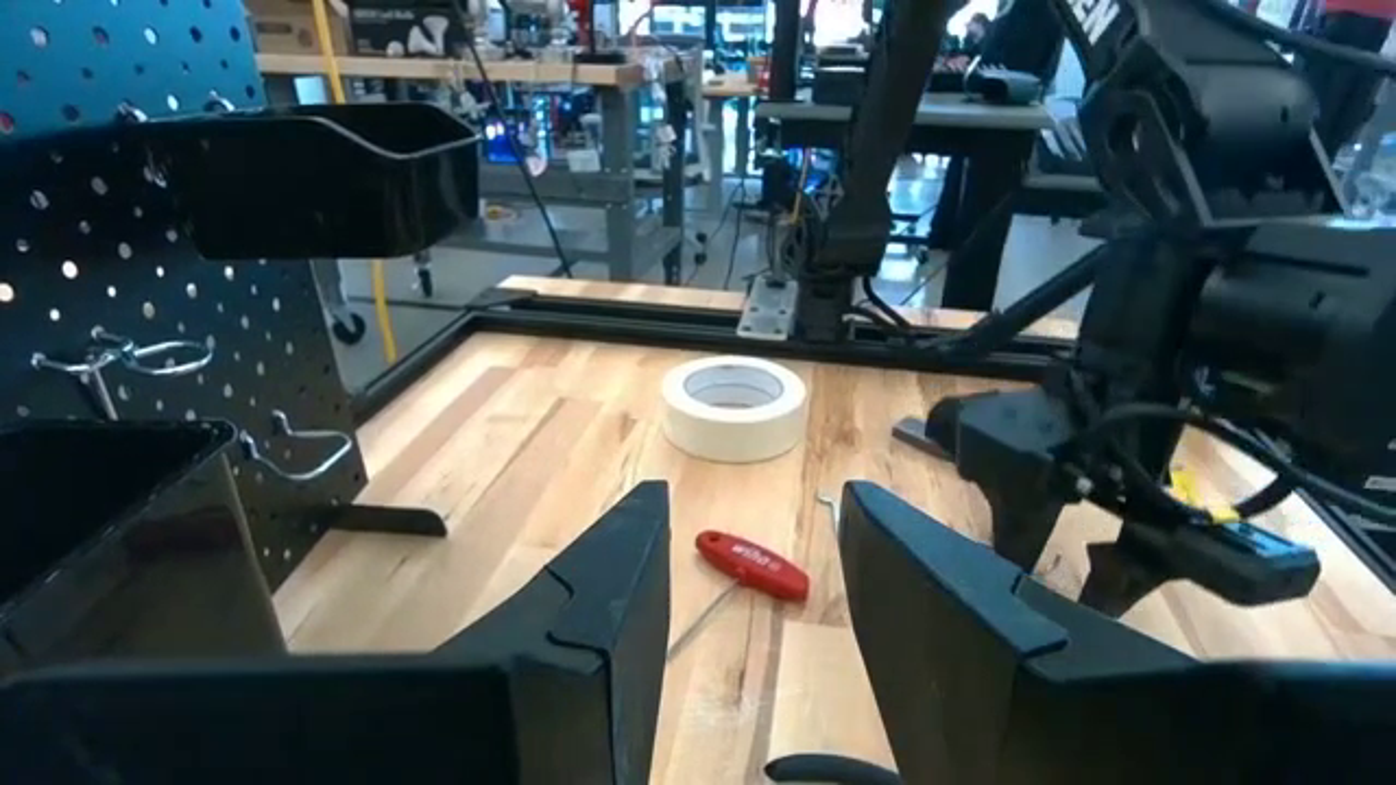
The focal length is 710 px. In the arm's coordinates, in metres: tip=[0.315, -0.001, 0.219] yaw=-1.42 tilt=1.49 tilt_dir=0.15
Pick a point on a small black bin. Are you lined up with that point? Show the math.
Small black bin: pixel (134, 581)
Going straight down, the gripper lands: below the picture
Error right in the picture ≈ -0.157 m
Error up in the picture ≈ 0.052 m
Picture right, in the arm's axes = (cos(yaw), sin(yaw)) = (cos(-1.42), sin(-1.42)) = (0.150, -0.989)
Picture up, in the arm's axes = (-sin(yaw), cos(yaw)) = (0.989, 0.150)
Move = error right × picture right + error up × picture up = -0.157 × (0.150, -0.989) + 0.052 × (0.989, 0.150) = (0.028, 0.163) m
Goal = tip + move = (0.315, -0.001) + (0.028, 0.163) = (0.343, 0.162) m
Length of the move = √(0.028² + 0.163²) = 0.165 m
Lined up (within 0.02 m)? 0.165 ≥ 0.02, so no
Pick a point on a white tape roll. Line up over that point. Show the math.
White tape roll: pixel (705, 413)
Going straight down, the gripper lands: below the picture
Error right in the picture ≈ -0.008 m
Error up in the picture ≈ 0.393 m
Picture right, in the arm's axes = (cos(yaw), sin(yaw)) = (cos(-1.42), sin(-1.42)) = (0.150, -0.989)
Picture up, in the arm's axes = (-sin(yaw), cos(yaw)) = (0.989, 0.150)
Move = error right × picture right + error up × picture up = -0.008 × (0.150, -0.989) + 0.393 × (0.989, 0.150) = (0.387, 0.067) m
Goal = tip + move = (0.315, -0.001) + (0.387, 0.067) = (0.702, 0.066) m
Length of the move = √(0.387² + 0.067²) = 0.393 m
Already lined up (within 0.02 m)? 0.393 ≥ 0.02, so no
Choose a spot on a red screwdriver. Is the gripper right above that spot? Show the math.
Red screwdriver: pixel (757, 570)
Going straight down, the gripper lands: below the picture
Error right in the picture ≈ 0.024 m
Error up in the picture ≈ 0.246 m
Picture right, in the arm's axes = (cos(yaw), sin(yaw)) = (cos(-1.42), sin(-1.42)) = (0.150, -0.989)
Picture up, in the arm's axes = (-sin(yaw), cos(yaw)) = (0.989, 0.150)
Move = error right × picture right + error up × picture up = 0.024 × (0.150, -0.989) + 0.246 × (0.989, 0.150) = (0.247, 0.013) m
Goal = tip + move = (0.315, -0.001) + (0.247, 0.013) = (0.562, 0.012) m
Length of the move = √(0.247² + 0.013²) = 0.247 m
Lined up (within 0.02 m)? 0.247 ≥ 0.02, so no
